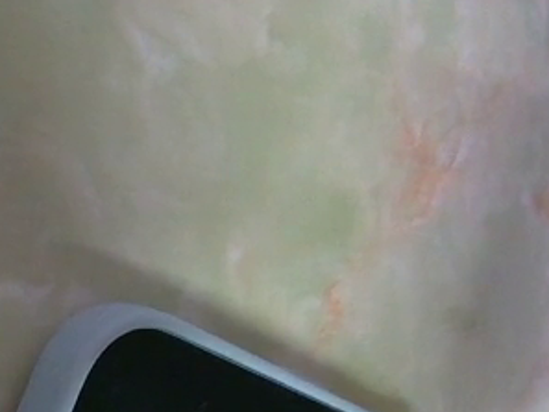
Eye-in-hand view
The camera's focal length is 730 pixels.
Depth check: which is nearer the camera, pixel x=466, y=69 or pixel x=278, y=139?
pixel x=278, y=139
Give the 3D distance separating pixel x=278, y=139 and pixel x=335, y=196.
2.3 centimeters
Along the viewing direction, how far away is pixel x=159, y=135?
12.2 centimeters
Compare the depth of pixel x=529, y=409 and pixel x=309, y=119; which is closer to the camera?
pixel x=309, y=119
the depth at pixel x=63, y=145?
10.7 centimeters
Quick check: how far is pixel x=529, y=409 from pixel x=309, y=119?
15.9 centimeters
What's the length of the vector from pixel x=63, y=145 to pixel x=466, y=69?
13.2 centimeters
